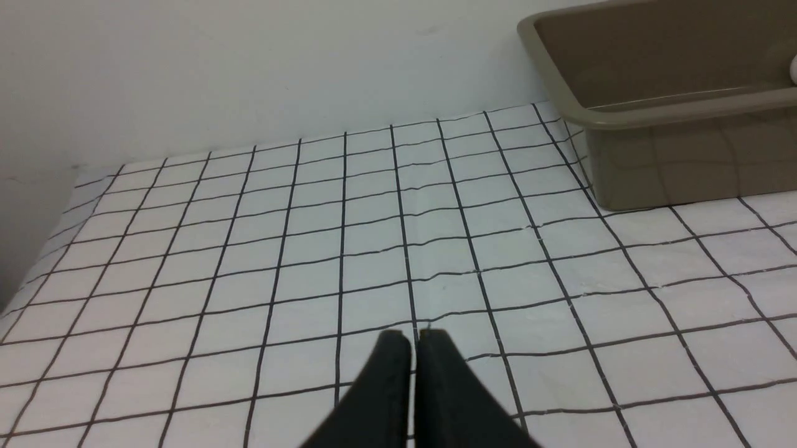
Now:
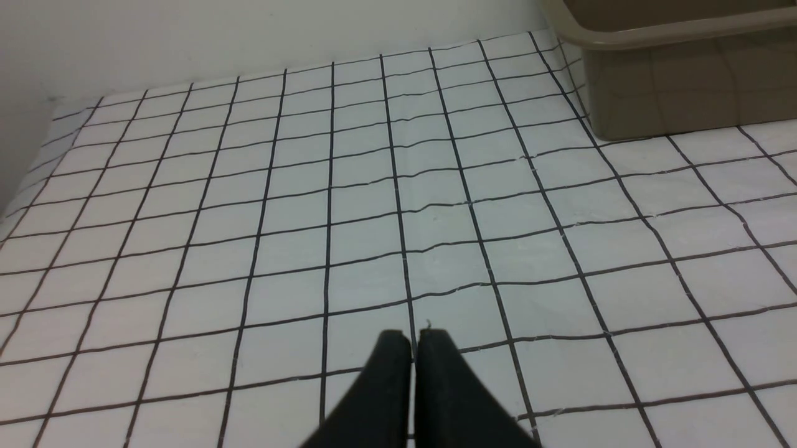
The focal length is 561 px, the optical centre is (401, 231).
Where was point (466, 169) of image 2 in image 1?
[474, 238]
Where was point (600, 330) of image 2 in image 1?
[609, 403]
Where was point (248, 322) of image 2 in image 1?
[260, 393]
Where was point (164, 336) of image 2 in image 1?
[178, 406]
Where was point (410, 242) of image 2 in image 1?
[420, 312]
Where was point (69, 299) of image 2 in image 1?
[85, 368]
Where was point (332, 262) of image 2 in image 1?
[344, 331]
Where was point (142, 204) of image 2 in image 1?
[159, 271]
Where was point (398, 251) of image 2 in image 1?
[409, 320]
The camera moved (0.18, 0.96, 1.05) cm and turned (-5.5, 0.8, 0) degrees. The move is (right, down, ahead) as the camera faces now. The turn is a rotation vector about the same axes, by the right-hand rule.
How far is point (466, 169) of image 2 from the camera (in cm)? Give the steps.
Match in image 1: (474, 238)
Lens distortion: small
Corrected for the turn = (474, 238) rotated by (5.5, -0.8, 0) degrees = (466, 184)
Disparity in y = 184 - 169 = 15 px
Pixels from centre = 184 - 231 = -47 px
Depth = (focal length * move down - pixels from centre * move ahead) / disparity = (561 * 0.96 - (-47) * 1.05) / 15 = (538.56 - (-49.35)) / 15 = 587.91 / 15 = 39.2 cm
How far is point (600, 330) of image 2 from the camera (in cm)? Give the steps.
Match in image 1: (609, 403)
Lens distortion: small
Corrected for the turn = (609, 403) rotated by (5.5, -0.8, 0) degrees = (595, 345)
Disparity in y = 345 - 330 = 15 px
Pixels from centre = 345 - 231 = 114 px
Depth = (focal length * move down - pixels from centre * move ahead) / disparity = (561 * 0.96 - 114 * 1.05) / 15 = (538.56 - 119.7) / 15 = 418.86 / 15 = 27.9 cm
